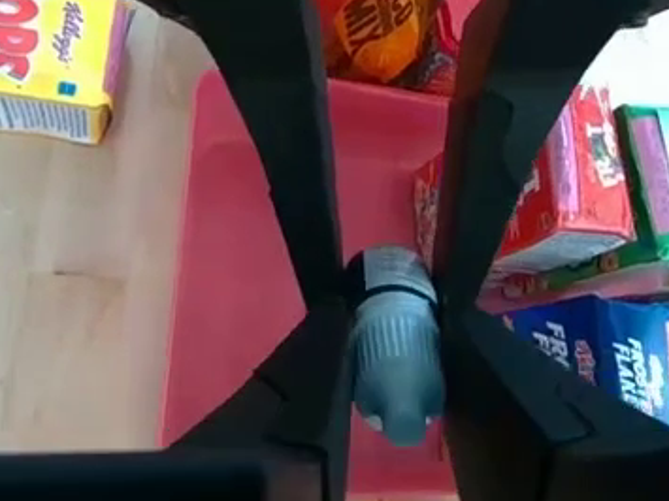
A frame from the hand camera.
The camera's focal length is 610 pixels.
1. Give the depth of the brown packet at (377, 21) relative to the camera. Answer in centimeters. Format: JSON
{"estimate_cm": 31.4}
2. Give the depth of the point at (63, 356) relative to the camera. Answer in centimeters. Format: JSON
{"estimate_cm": 28.6}
3. Give the depth of the grey cap at (398, 375) relative to the camera. Answer in centimeters. Format: JSON
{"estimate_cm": 9.0}
4. Give the depth of the point at (114, 93) relative to the camera. Answer in centimeters. Format: JSON
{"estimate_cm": 29.1}
5. Give the depth of the blue box at (605, 360) relative to the camera. Answer in centimeters. Format: JSON
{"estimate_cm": 23.1}
6. Give the depth of the red box at (568, 174) relative to the camera. Answer in centimeters. Format: JSON
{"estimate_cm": 24.6}
